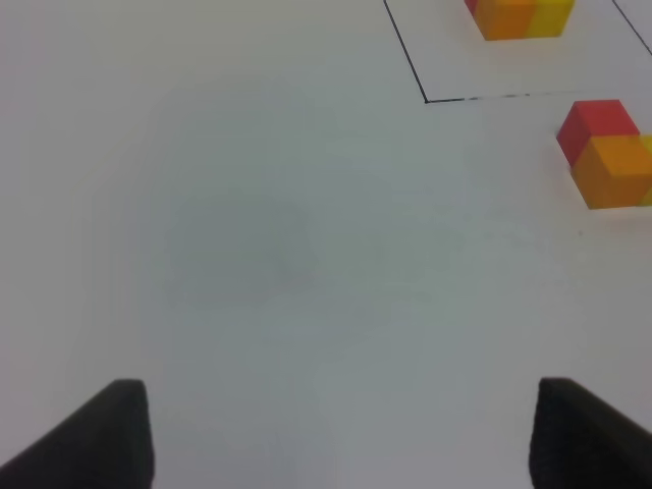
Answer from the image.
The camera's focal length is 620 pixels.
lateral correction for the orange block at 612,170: right
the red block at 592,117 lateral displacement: right 0.201 metres
